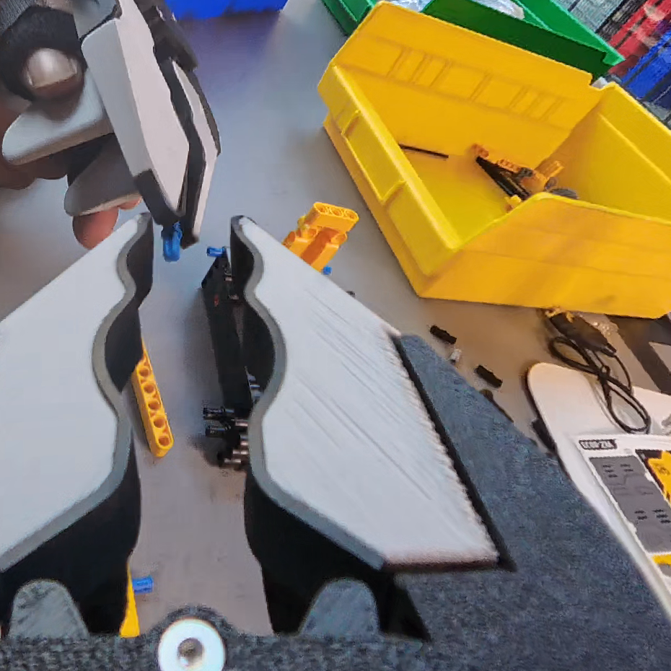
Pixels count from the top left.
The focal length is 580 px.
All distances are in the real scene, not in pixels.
1. How much is the distance from the spot at column 387, row 583 to the spot at column 83, row 126?
15.1 cm
2. I'm trying to tell which is farther from the camera, the spot at column 623, row 43 or the spot at column 387, row 583.
the spot at column 623, row 43
3. From the camera, how far is the spot at column 84, row 516?
6.5 cm
4. The spot at column 386, row 402 and the spot at column 83, row 126: how much farther off is the second one?
7.0 cm
5. Find the difference in distance from the camera, the spot at column 465, row 125 versus the spot at column 331, row 649.
49.6 cm
6. For the log: distance between the spot at column 84, row 516 and the spot at column 465, row 125?
55.0 cm
